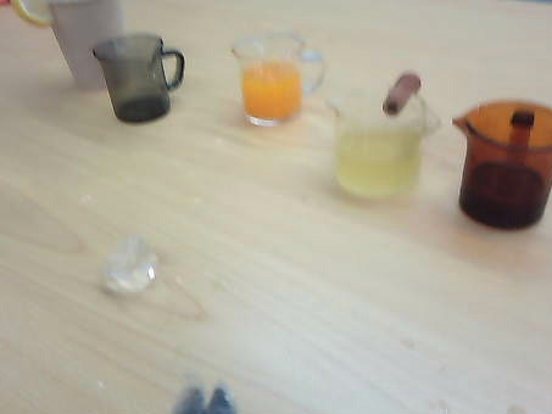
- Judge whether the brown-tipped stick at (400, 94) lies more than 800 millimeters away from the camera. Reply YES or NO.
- NO
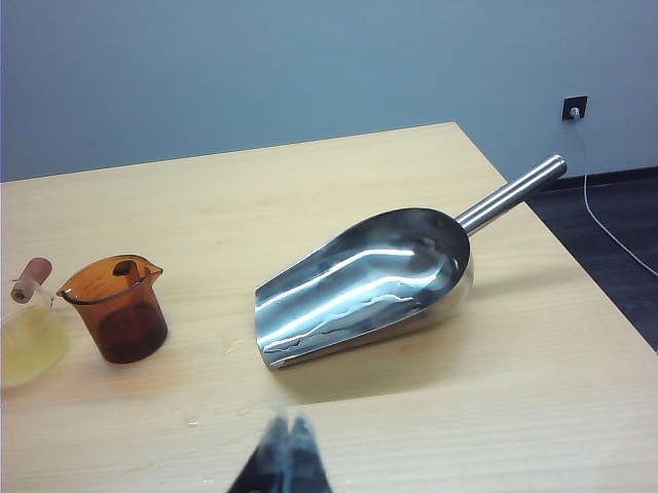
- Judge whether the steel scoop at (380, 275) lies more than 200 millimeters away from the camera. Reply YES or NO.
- YES
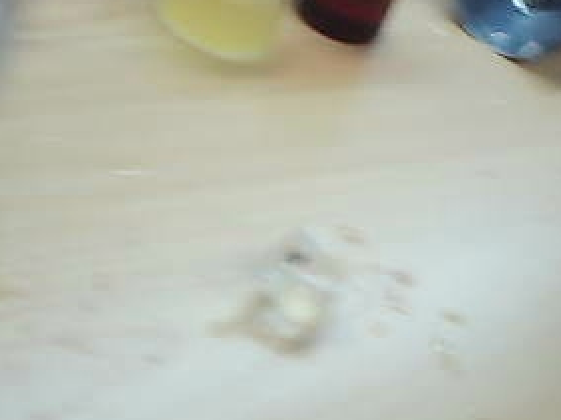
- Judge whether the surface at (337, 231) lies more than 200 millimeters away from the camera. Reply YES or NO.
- YES
